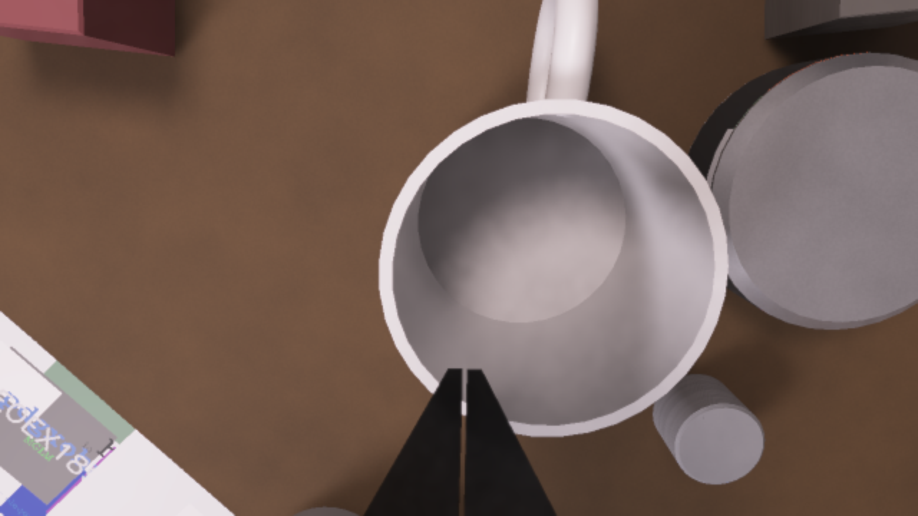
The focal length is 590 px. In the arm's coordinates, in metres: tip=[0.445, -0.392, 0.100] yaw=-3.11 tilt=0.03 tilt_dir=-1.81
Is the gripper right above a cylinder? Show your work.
Cylinder: at (709, 430)
Spot straight below the gripper: (464, 274)
Offset right in the image ≈ 0.086 m
Offset up in the image ≈ -0.048 m
Image right, in the arm's axes = (cos(yaw), sin(yaw)) = (cos(-3.11), sin(-3.11)) = (-1.000, -0.032)
Image up, in the arm's axes = (-sin(yaw), cos(yaw)) = (0.032, -1.000)
Move = offset right × image right + offset up × image up = 0.086 × (-1.000, -0.032) + (-0.048) × (0.032, -1.000) = (-0.088, 0.045) m
Target = tip + move = (0.445, -0.392) + (-0.088, 0.045) = (0.357, -0.347) m
Length of the move = √((-0.088)² + 0.045²) = 0.099 m
Lined up (within 0.02 m)? 0.099 ≥ 0.02, so no
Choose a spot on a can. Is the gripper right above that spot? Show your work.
Can: at (819, 188)
Spot straight below the gripper: (464, 274)
Offset right in the image ≈ 0.105 m
Offset up in the image ≈ 0.038 m
Image right, in the arm's axes = (cos(yaw), sin(yaw)) = (cos(-3.11), sin(-3.11)) = (-1.000, -0.032)
Image up, in the arm's axes = (-sin(yaw), cos(yaw)) = (0.032, -1.000)
Move = offset right × image right + offset up × image up = 0.105 × (-1.000, -0.032) + 0.038 × (0.032, -1.000) = (-0.104, -0.041) m
Target = tip + move = (0.445, -0.392) + (-0.104, -0.041) = (0.341, -0.433) m
Length of the move = √((-0.104)² + (-0.041)²) = 0.112 m
Lined up (within 0.02 m)? 0.112 ≥ 0.02, so no
